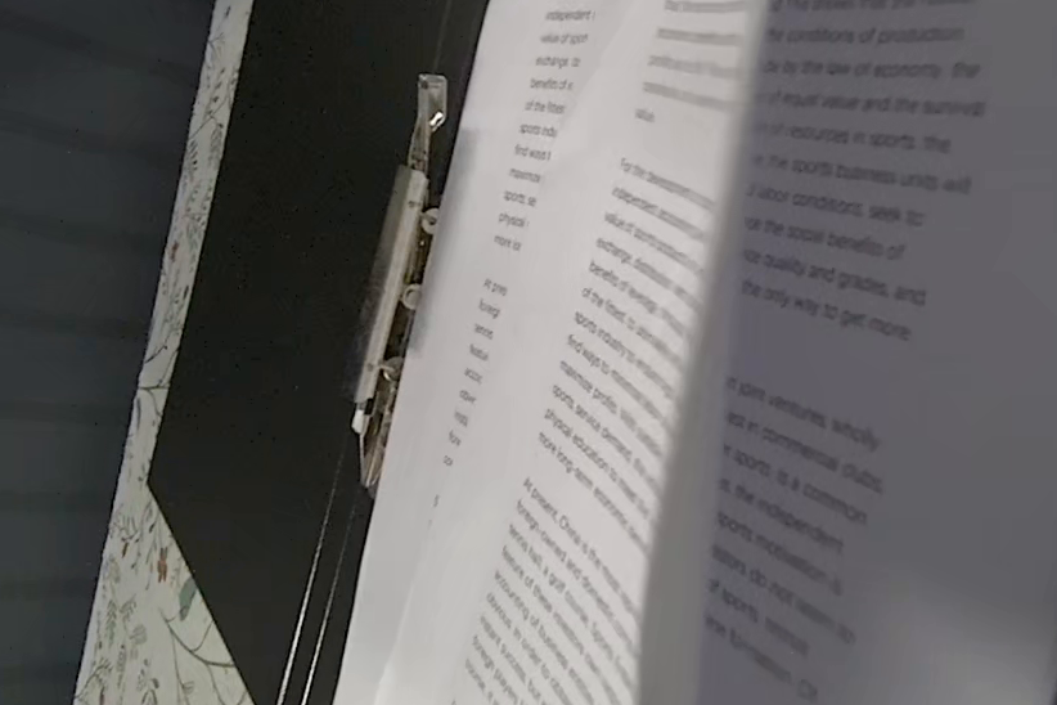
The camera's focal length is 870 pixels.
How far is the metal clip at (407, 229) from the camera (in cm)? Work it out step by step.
Physical size ~ 11.9 cm
Opposite edges: (359, 443), (442, 77)
Size in the image = sqrt((442 - 359)**2 + (443 - 77)**2) = 375 px
Distance = focal length * physical size / size in the image = 870 * 11.9 / 375 = 27.6 cm
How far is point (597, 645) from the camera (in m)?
0.200
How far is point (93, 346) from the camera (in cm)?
58.6
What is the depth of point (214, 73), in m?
0.537
